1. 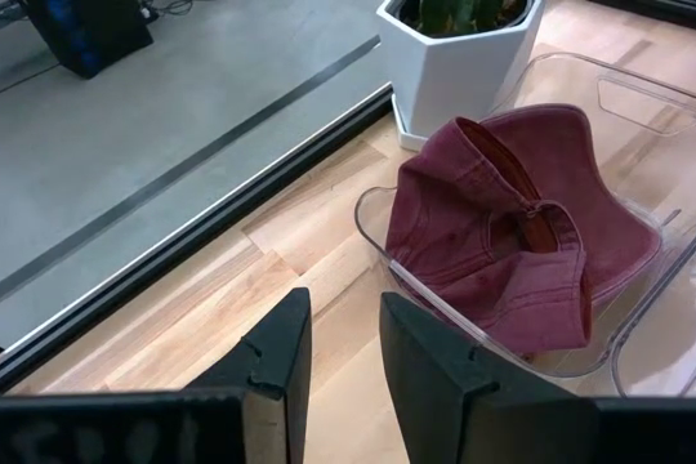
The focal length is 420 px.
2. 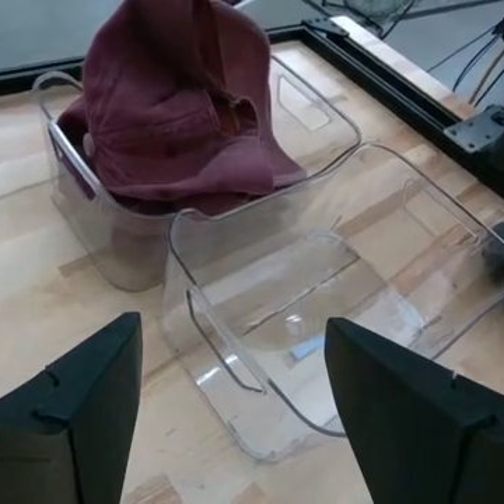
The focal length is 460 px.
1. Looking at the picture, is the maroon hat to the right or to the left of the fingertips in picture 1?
right
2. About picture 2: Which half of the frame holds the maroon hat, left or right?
left
